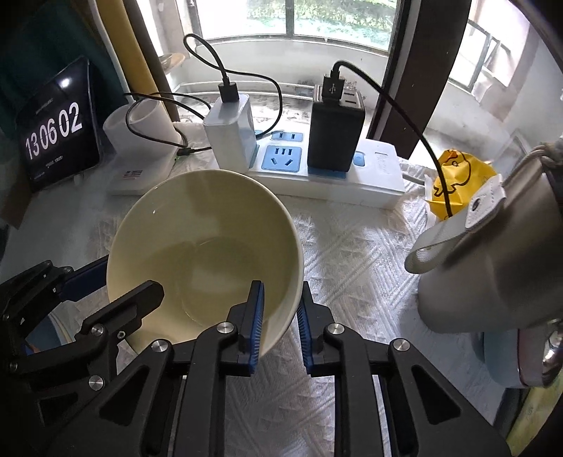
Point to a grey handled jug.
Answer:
[493,253]

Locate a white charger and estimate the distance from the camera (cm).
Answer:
(232, 129), 14.6 cm

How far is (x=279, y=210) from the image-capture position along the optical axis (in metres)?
0.117

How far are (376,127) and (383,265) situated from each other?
262 mm

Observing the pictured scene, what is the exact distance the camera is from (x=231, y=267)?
0.161 m

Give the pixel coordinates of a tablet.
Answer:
(56, 133)

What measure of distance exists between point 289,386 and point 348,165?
18.3 centimetres

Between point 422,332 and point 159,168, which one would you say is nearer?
point 422,332

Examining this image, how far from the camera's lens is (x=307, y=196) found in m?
0.195

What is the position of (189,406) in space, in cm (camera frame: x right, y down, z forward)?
(-2.5, 4.9, 4.1)

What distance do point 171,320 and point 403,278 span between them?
0.189m

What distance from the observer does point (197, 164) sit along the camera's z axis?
0.226 metres

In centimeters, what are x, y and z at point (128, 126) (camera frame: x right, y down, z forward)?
(-15.5, -10.7, 16.5)

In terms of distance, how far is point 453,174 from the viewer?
0.456ft

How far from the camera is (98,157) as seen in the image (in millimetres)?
216

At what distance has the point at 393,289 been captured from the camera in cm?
16.1

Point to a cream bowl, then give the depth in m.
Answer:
[206, 246], 0.166 m

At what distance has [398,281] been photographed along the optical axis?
0.163 m

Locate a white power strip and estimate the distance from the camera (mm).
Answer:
[352, 179], 179 mm

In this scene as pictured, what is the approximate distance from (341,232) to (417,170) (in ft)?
0.435

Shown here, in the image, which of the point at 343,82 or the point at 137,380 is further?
the point at 343,82

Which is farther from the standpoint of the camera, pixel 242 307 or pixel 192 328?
pixel 192 328

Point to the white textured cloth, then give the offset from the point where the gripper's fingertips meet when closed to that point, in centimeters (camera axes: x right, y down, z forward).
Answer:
(352,253), offset (6.1, -1.6, 4.7)
